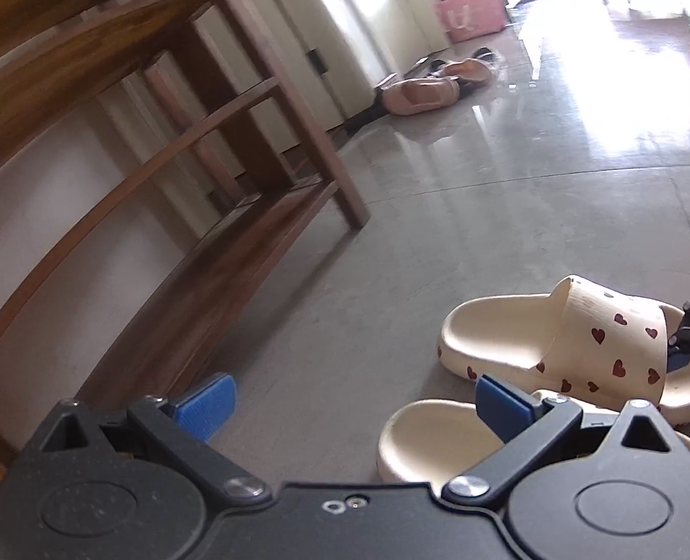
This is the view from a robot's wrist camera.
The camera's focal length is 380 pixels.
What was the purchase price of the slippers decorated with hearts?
The purchase price of the slippers cannot be determined from the photograph.

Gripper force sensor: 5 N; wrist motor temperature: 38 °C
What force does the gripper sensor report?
The gripper sensor reports a force of 5 N.

What is the distance between the camera and the pink bag near (x=469, y=15)?
~64.7 inches

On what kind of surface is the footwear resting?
The footwear is resting on a smooth, grey, glossy indoor floor.

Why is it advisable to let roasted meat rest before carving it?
Resting allows the meat to retain more of its juices when it is carved.

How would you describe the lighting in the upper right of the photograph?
Very bright, with strong glare

